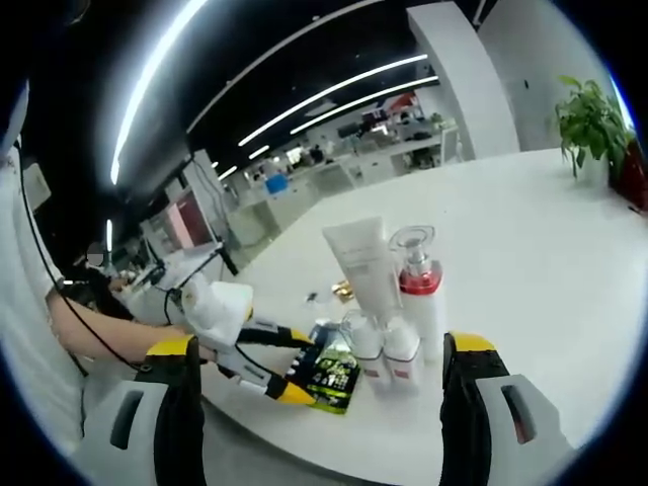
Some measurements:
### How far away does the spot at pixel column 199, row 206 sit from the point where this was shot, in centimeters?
Approximately 65.7 cm

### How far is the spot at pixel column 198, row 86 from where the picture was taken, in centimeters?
Approximately 209.3 cm

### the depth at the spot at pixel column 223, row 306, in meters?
Approximately 0.189 m

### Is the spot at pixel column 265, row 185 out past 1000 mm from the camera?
Yes

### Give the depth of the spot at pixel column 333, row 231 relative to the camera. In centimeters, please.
Approximately 20.0 cm

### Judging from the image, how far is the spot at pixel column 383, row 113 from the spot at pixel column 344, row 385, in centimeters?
Approximately 475.8 cm

